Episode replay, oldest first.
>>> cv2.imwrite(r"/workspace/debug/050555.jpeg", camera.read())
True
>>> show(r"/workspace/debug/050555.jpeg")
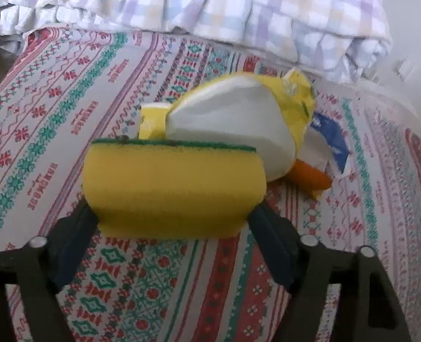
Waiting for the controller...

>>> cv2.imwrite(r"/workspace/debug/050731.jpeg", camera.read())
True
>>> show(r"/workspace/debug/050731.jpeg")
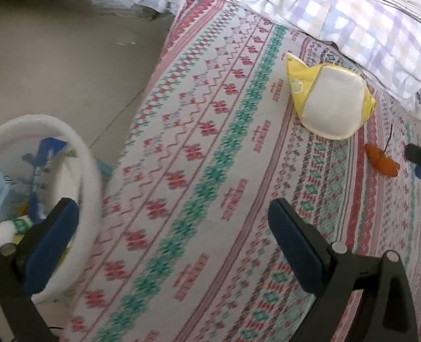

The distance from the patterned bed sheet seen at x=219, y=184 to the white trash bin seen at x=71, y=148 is 13.1 centimetres.
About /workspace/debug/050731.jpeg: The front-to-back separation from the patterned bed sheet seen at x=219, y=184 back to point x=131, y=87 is 37.6 centimetres.
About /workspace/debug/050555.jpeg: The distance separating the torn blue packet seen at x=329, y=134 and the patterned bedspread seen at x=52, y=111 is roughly 25.1 centimetres.
